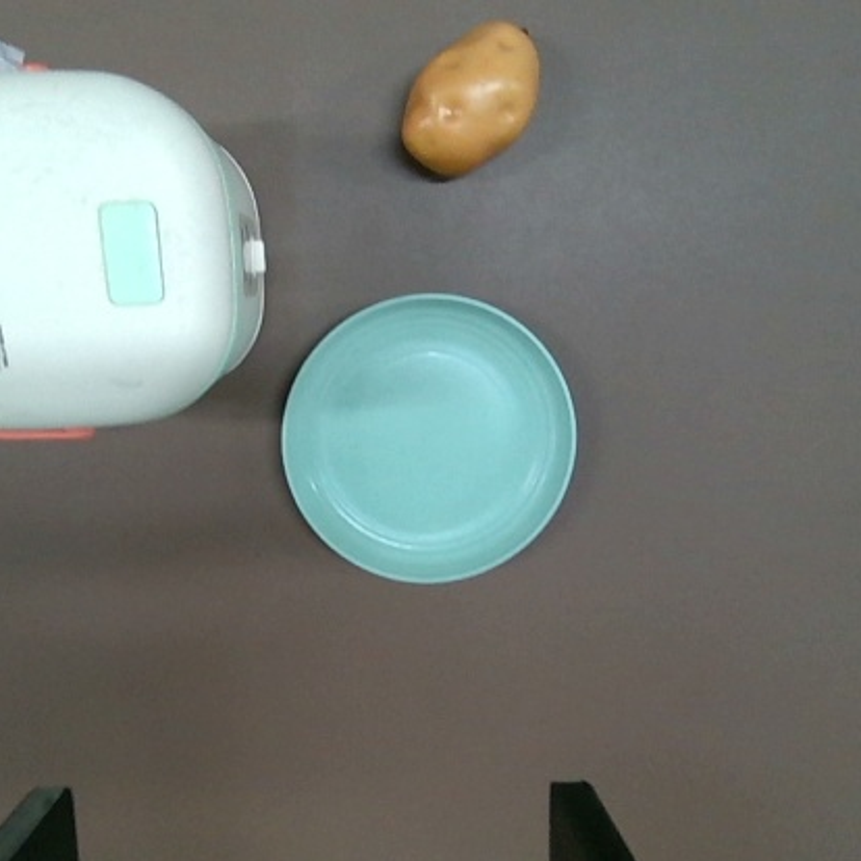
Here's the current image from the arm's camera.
Need the left-right offset of the cooker wrt the fingertips.
A: 14 cm right
B: 14 cm left
B
What's the approach-axis offset to the cooker from the fingertips?
A: 22 cm
B: 13 cm
A
camera view, up or down, to get the fingers pointed at the cooker
A: up
B: down
A
